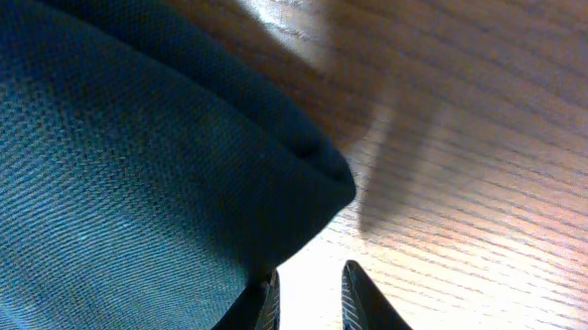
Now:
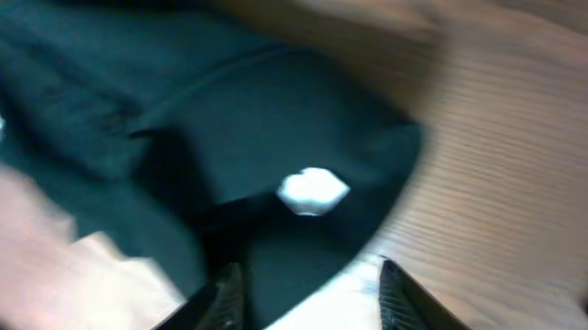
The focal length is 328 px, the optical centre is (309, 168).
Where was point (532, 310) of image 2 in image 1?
out of view
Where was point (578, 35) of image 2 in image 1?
out of view
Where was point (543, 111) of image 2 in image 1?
out of view
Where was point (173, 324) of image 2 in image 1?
on the gripper
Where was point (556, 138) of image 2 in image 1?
out of view
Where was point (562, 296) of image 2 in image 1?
out of view
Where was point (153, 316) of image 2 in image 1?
out of view
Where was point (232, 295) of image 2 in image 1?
on the gripper
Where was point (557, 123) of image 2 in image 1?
out of view
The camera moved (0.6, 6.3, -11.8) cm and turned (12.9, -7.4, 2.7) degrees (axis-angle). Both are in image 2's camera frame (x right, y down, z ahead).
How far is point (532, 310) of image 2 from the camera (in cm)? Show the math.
Match in image 1: out of view, so can't triangulate
Depth ≈ 23.3 cm
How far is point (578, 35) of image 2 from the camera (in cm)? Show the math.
Match in image 1: out of view, so can't triangulate
Depth ≈ 17.4 cm
